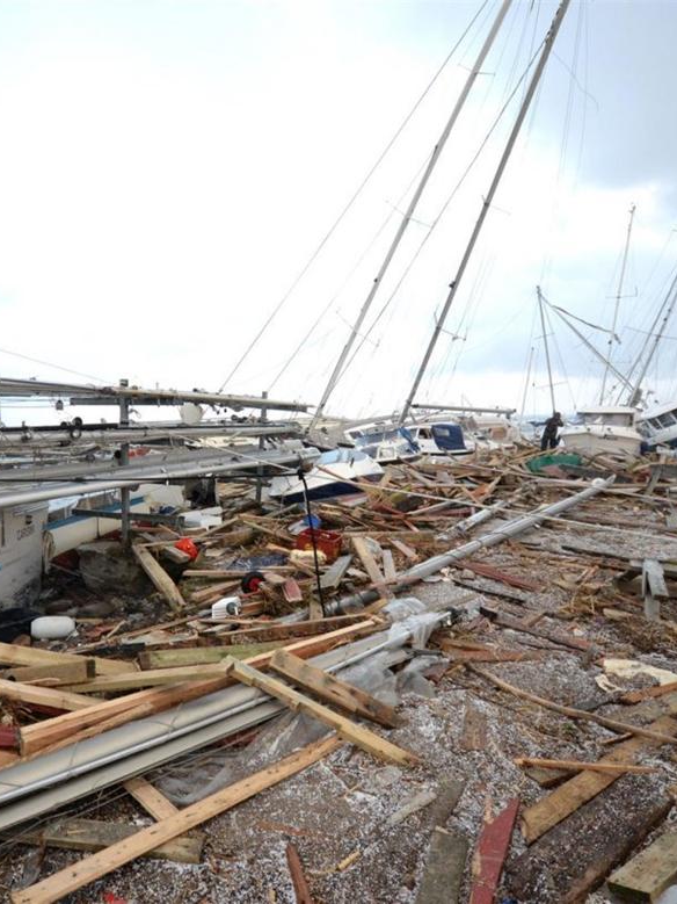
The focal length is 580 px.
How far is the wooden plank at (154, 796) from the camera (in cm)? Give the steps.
Endpoints: (130, 780), (168, 818)
Physical size ≈ 34.6 cm
Size in pixels = √((168 - 130)² + (818 - 780)²) = 54 px
Distance = focal length · physical size / size in pixels = 580 · 34.6 / 54 = 371.6 cm
